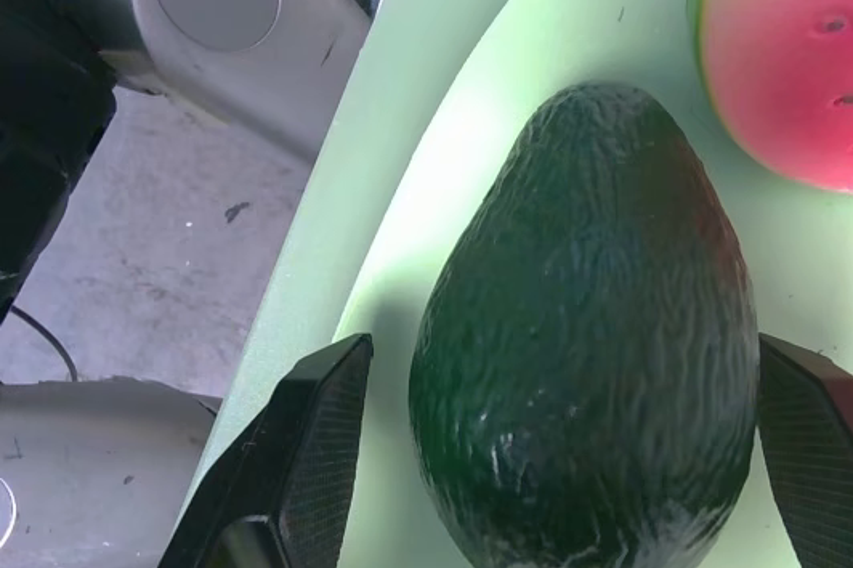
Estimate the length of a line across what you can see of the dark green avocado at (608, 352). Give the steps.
Physical size ≈ 5.8 cm
Endpoints: (414, 352), (757, 352)
Size in pixels = 757 − 414 = 343 px
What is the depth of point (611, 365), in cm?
9.2
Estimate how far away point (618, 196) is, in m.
0.101
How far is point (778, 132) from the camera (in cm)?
12.4
